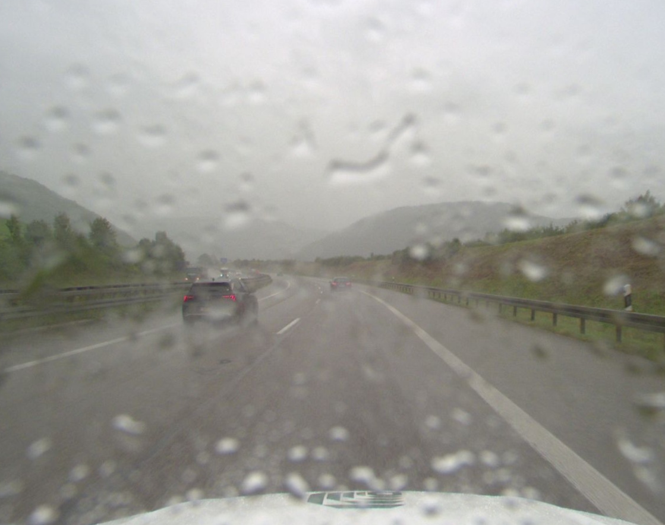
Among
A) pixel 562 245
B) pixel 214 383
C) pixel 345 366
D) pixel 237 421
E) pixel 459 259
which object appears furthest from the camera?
pixel 459 259

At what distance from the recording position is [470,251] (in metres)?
66.6

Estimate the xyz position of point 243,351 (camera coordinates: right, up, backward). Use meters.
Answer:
(-1.88, -1.88, -12.24)

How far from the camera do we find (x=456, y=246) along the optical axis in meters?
73.0

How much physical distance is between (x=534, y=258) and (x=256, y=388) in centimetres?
3590

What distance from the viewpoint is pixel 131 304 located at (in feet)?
89.2

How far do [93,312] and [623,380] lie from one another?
19.8 meters

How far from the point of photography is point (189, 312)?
16232 mm

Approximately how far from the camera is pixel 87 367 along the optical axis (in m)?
9.75

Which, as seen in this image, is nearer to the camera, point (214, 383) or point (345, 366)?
point (214, 383)

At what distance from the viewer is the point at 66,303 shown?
2170 cm

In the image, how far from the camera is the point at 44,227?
7113 centimetres

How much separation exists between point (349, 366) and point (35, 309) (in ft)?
42.2

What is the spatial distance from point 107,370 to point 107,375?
31cm

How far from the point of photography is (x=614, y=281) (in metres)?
23.1

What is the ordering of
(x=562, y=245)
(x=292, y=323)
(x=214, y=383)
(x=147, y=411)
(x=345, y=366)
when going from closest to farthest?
1. (x=147, y=411)
2. (x=214, y=383)
3. (x=345, y=366)
4. (x=292, y=323)
5. (x=562, y=245)

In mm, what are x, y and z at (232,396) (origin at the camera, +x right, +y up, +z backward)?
(-1292, -1721, -7501)

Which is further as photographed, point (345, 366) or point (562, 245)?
point (562, 245)

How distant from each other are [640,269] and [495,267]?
24303mm

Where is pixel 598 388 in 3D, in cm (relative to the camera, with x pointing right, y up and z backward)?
(358, -167, -765)

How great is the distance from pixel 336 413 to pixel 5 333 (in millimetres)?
14340

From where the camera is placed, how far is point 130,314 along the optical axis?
25.8 meters

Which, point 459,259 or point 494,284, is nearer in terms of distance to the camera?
point 494,284
